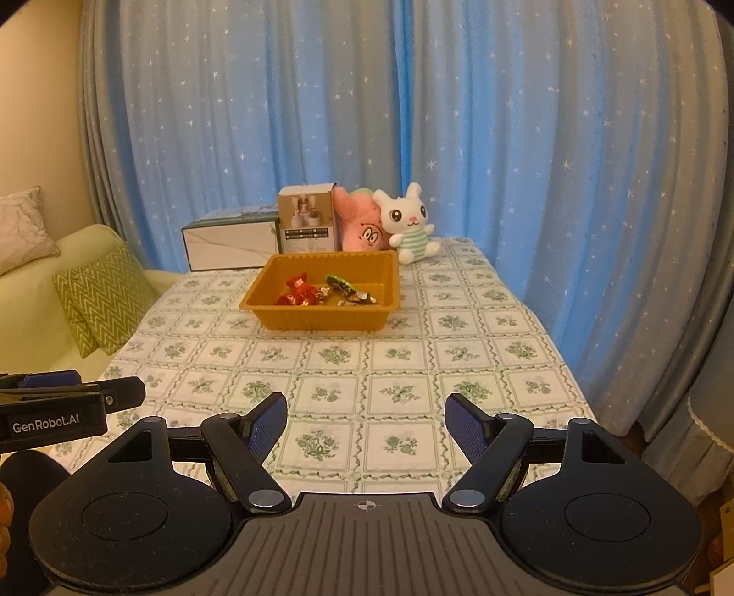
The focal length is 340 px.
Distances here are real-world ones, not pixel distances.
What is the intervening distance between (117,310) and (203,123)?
817mm

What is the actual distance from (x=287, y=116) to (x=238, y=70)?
25.8 cm

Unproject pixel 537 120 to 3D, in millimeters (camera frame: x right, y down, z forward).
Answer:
(494, -566, 777)

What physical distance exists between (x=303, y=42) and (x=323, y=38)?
0.064m

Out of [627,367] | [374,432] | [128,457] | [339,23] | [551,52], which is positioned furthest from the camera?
[627,367]

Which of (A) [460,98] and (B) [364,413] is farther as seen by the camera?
(A) [460,98]

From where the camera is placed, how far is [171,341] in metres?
0.588

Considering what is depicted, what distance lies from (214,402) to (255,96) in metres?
1.002

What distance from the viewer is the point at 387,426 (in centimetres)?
41.5

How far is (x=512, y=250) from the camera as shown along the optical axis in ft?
3.334

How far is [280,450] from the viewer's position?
15.22 inches

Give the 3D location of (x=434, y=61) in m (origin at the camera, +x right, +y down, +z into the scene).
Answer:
(0.184, -0.690, 0.724)

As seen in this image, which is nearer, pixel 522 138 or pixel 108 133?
pixel 522 138

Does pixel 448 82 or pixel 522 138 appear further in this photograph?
pixel 522 138

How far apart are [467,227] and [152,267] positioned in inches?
57.22

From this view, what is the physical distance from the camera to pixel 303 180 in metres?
1.086

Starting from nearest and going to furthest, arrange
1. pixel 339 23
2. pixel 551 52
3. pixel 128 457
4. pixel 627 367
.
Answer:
pixel 128 457 → pixel 551 52 → pixel 339 23 → pixel 627 367

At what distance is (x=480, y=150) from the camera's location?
2.874ft

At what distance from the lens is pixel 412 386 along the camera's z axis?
0.473 metres

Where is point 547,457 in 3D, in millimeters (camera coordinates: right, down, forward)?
(50, 38, 79)

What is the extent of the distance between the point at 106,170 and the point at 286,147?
1.002 metres

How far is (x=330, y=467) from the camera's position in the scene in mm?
365

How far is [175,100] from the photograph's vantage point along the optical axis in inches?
39.42
